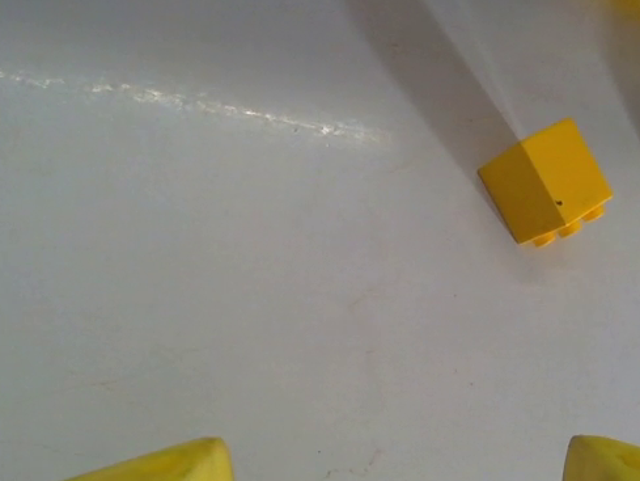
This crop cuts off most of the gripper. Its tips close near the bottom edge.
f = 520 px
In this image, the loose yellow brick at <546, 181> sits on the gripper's right.
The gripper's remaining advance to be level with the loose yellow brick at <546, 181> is 12.8cm.
